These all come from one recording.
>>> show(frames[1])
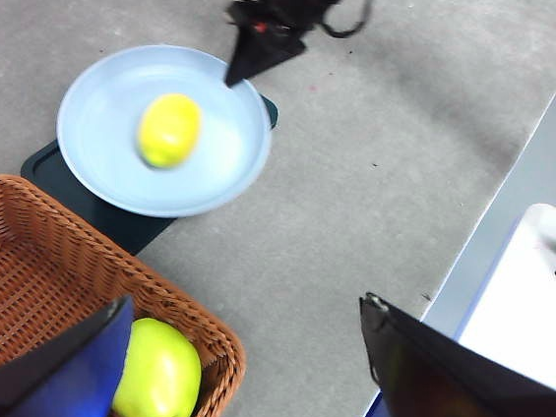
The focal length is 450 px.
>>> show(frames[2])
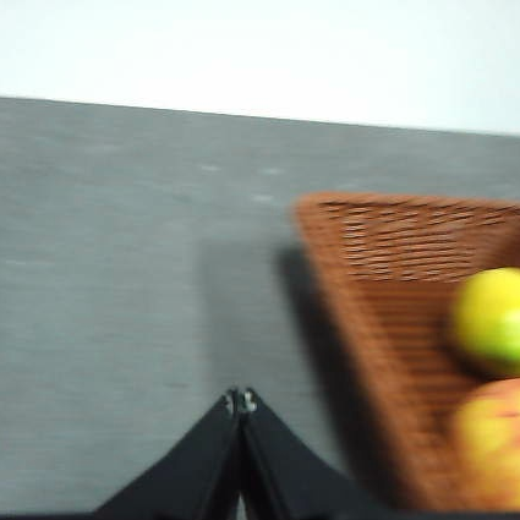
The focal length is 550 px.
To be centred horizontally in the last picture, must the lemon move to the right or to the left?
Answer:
left
